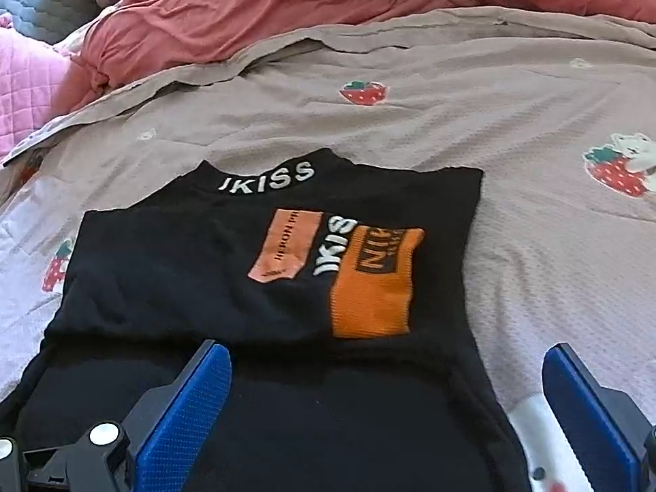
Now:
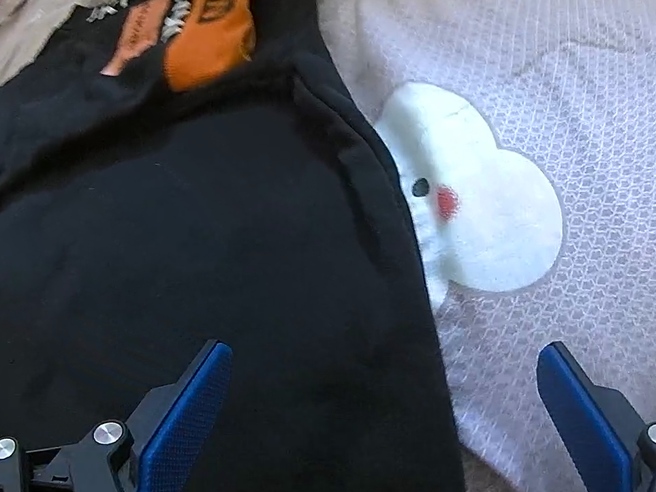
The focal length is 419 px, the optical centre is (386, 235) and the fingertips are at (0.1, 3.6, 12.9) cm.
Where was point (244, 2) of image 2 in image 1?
[407, 269]
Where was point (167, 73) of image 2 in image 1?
[333, 323]
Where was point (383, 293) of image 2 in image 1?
out of view
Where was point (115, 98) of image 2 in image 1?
[269, 319]
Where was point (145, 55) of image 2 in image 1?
[300, 282]
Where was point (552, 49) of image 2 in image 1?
[641, 366]
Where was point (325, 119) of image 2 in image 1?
[479, 415]
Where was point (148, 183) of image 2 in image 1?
[306, 418]
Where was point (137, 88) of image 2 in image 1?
[296, 320]
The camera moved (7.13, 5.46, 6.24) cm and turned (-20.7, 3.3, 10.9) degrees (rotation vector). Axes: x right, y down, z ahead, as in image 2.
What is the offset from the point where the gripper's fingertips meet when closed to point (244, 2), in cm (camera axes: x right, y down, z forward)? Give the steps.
In image 1: (407, 269)
Lens distortion: too large to triangulate
Depth by eye ≈ 19.7 cm
Right of the camera ≈ -7.9 cm
Down from the camera ≈ -12.9 cm
From the fingertips = (right, down, depth) − fingertips = (-7.9, -12.9, 19.7) − (0.1, 3.6, 12.9) = (-8.0, -16.5, 6.8) cm
Between the fingers? no
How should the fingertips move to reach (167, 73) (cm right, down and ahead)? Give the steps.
In image 1: (333, 323)
Lens distortion: too large to triangulate
Depth by eye ≈ 18.9 cm
Right of the camera ≈ -11.7 cm
Down from the camera ≈ -8.6 cm
From the fingertips = (right, down, depth) − fingertips = (-11.7, -8.6, 18.9) − (0.1, 3.6, 12.9) = (-11.8, -12.2, 6.0) cm
Between the fingers? no
